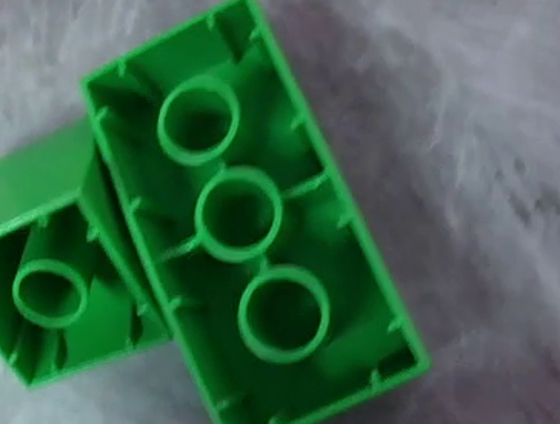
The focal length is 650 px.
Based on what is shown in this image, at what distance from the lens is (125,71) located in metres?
0.100

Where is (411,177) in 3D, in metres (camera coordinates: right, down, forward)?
(0.023, -0.006, 0.113)

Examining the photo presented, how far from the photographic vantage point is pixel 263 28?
97mm

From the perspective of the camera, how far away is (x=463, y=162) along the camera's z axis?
0.112 m

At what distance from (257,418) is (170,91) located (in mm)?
54

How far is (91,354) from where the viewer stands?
106 mm

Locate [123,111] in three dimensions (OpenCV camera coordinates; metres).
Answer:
(-0.025, -0.016, 0.103)

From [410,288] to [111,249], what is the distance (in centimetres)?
5.0

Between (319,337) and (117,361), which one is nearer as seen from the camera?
(319,337)

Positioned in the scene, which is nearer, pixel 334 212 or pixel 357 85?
pixel 334 212

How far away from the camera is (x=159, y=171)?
102 mm

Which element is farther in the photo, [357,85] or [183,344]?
[357,85]

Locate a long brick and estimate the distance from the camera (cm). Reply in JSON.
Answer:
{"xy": [250, 217], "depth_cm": 9.9}

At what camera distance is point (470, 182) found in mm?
111

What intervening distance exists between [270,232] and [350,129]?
32mm

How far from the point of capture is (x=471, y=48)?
0.377 ft

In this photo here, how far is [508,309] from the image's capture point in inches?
4.20

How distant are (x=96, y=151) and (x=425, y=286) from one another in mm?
60
